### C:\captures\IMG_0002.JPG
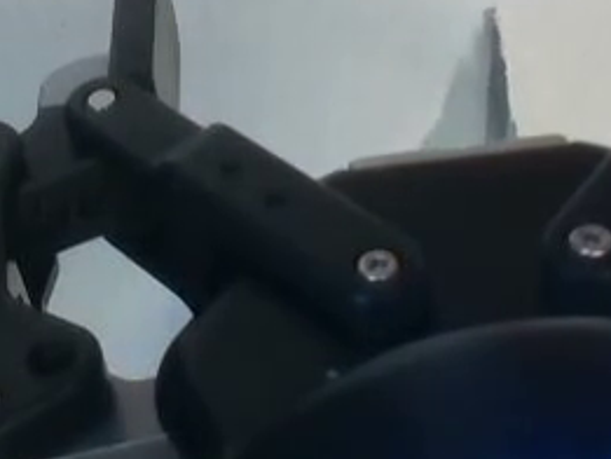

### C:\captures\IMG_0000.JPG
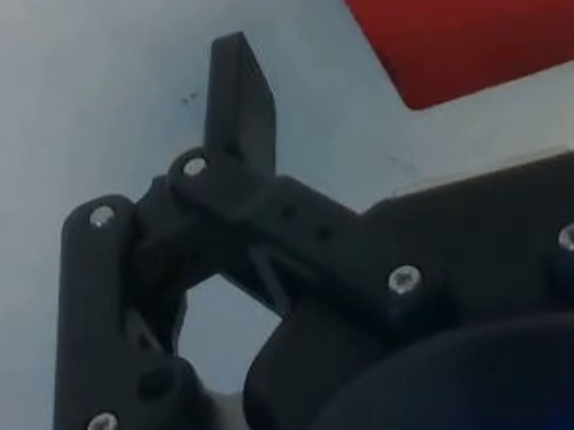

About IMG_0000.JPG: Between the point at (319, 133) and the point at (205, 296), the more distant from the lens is the point at (205, 296).
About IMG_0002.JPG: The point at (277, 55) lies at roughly 57 cm from the camera.
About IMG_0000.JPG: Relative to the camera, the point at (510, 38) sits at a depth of 25 cm.
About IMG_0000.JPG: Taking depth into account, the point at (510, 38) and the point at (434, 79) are 2 cm apart.
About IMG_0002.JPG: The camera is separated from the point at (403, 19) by 56 cm.
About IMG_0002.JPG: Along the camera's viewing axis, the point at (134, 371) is 72 cm out.
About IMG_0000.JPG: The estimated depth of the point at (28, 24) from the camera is 31 cm.
